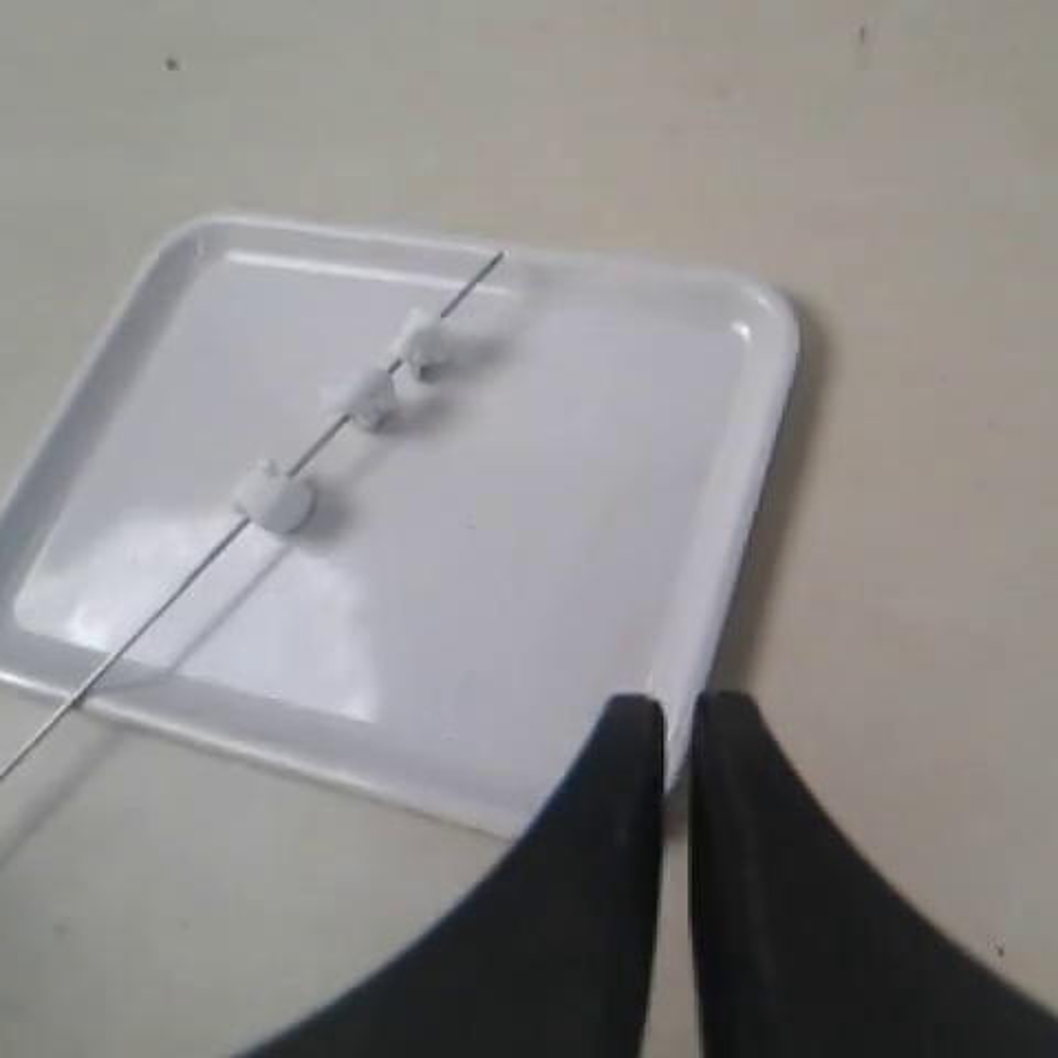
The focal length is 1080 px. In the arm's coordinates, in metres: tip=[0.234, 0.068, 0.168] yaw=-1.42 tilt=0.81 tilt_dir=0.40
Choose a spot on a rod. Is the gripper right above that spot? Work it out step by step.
Rod: pixel (67, 706)
Where the gripper would land: (837, 887)
Gap right in the picture ≈ -0.236 m
Gap up in the picture ≈ 0.055 m
Picture right, in the arm's axes = (cos(yaw), sin(yaw)) = (cos(-1.42), sin(-1.42)) = (0.150, -0.989)
Picture up, in the arm's axes = (-sin(yaw), cos(yaw)) = (0.989, 0.150)
Move = gap right × picture right + gap up × picture up = -0.236 × (0.150, -0.989) + 0.055 × (0.989, 0.150) = (0.019, 0.242) m
Goal = tip + move = (0.234, 0.068) + (0.019, 0.242) = (0.253, 0.310) m
Length of the move = √(0.019² + 0.242²) = 0.243 m
Lined up (within 0.02 m)? 0.243 ≥ 0.02, so no
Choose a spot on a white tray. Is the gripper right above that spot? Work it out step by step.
White tray: pixel (519, 556)
Where the gripper would land: (837, 887)
Gap right in the picture ≈ -0.095 m
Gap up in the picture ≈ 0.098 m
Picture right, in the arm's axes = (cos(yaw), sin(yaw)) = (cos(-1.42), sin(-1.42)) = (0.150, -0.989)
Picture up, in the arm's axes = (-sin(yaw), cos(yaw)) = (0.989, 0.150)
Move = gap right × picture right + gap up × picture up = -0.095 × (0.150, -0.989) + 0.098 × (0.989, 0.150) = (0.083, 0.109) m
Goal = tip + move = (0.234, 0.068) + (0.083, 0.109) = (0.317, 0.177) m
Length of the move = √(0.083² + 0.109²) = 0.137 m
Lined up (within 0.02 m)? 0.137 ≥ 0.02, so no
